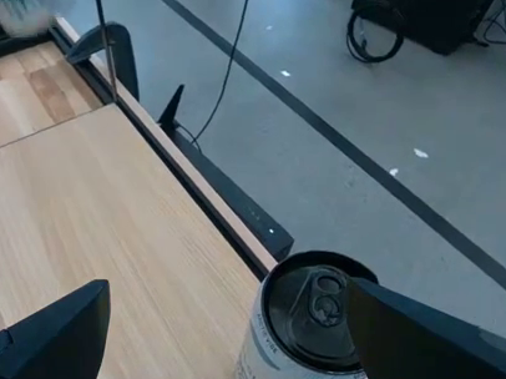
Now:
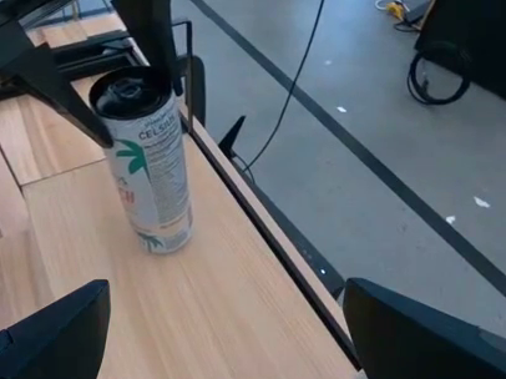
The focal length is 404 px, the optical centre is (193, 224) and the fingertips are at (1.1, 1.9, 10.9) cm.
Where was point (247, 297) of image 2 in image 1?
[178, 255]
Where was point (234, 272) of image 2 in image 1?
[165, 233]
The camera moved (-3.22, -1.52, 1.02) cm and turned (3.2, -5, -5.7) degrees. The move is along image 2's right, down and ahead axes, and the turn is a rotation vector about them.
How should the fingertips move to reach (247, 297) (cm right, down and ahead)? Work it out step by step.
Same point in image 1: (178, 255)
Lens distortion: small
Without the rotation = (178, 255) rotated by (-3.2, 5, 5.7) degrees = (209, 278)
Shift in x = 209 - 247 = -38 px
Pixels from centre = 209 - 193 = 16 px
Depth = (focal length * move right - pixels from centre * move ahead) / shift = (404 * (-3.22) - 16 * 1.02) / (-38) = (-1300.88 - 16.32) / (-38) = -1317.2 / (-38) = 34.7 cm
Right of the camera = (x - centre x) * depth / focal length = (247 - 193) * 34.7 / 404 = 4.6 cm
Down from the camera = (y - centre y) * depth / focal length = (297 - 224) * 34.7 / 404 = 6.3 cm
From the fingertips = (right, down, depth) - fingertips = (4.6, 6.3, 34.7) - (1.1, 1.9, 10.9) = (3.5, 4.4, 23.8) cm
Would closing now pinch that exact spot? no
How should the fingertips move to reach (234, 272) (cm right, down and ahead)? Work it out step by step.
Same point in image 1: (165, 233)
Lens distortion: small
Without the rotation = (165, 233) rotated by (-3.2, 5, 5.7) degrees = (198, 254)
Shift in x = 198 - 234 = -36 px
Pixels from centre = 198 - 193 = 5 px
Depth = (focal length * move right - pixels from centre * move ahead) / shift = (404 * (-3.22) - 5 * 1.02) / (-36) = (-1300.88 - 5.1) / (-36) = -1305.98 / (-36) = 36.3 cm
Right of the camera = (x - centre x) * depth / focal length = (234 - 193) * 36.3 / 404 = 3.7 cm
Down from the camera = (y - centre y) * depth / focal length = (272 - 224) * 36.3 / 404 = 4.3 cm
From the fingertips = (right, down, depth) - fingertips = (3.7, 4.3, 36.3) - (1.1, 1.9, 10.9) = (2.6, 2.4, 25.4) cm
Would closing now pinch that exact spot? no
